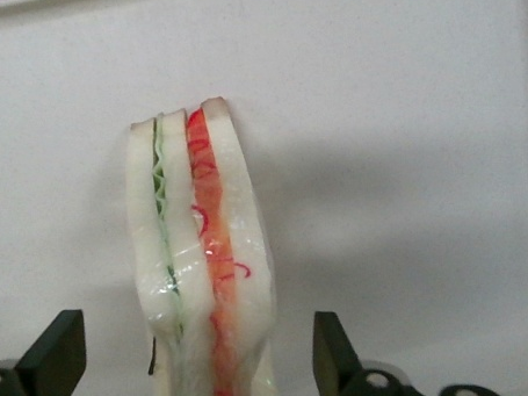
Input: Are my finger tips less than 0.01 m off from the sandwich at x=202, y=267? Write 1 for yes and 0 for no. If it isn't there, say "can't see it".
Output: 0
